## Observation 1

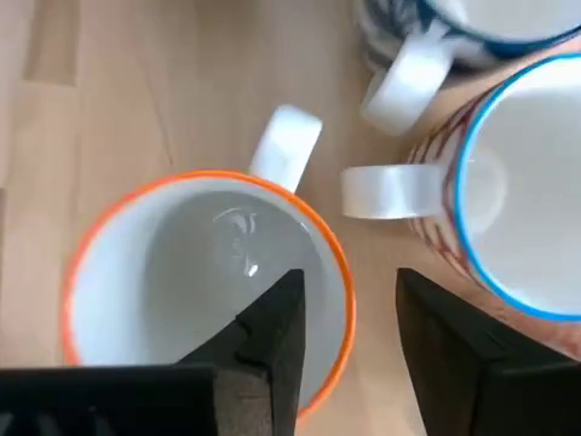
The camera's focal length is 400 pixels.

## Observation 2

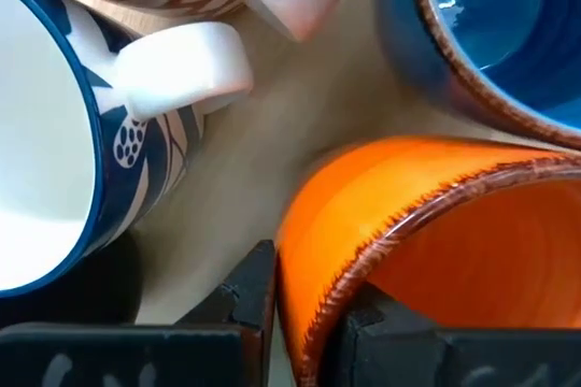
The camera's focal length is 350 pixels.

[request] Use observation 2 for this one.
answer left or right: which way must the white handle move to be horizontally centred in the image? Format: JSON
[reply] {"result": "right"}
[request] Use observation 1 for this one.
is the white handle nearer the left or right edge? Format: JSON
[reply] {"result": "right"}
